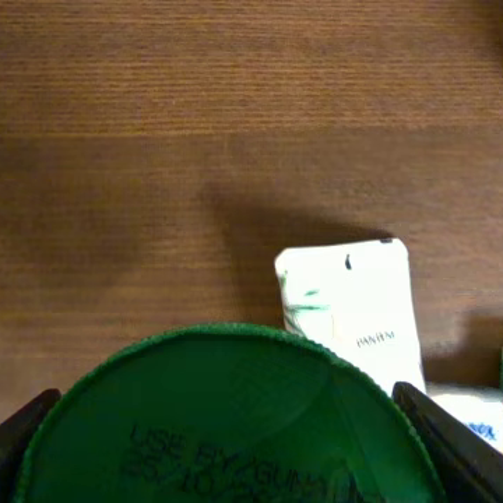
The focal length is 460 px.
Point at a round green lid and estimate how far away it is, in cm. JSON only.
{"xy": [225, 414], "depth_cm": 6.6}
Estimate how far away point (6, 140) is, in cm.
20.8
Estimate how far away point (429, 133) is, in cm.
21.7
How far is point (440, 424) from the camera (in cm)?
7.4
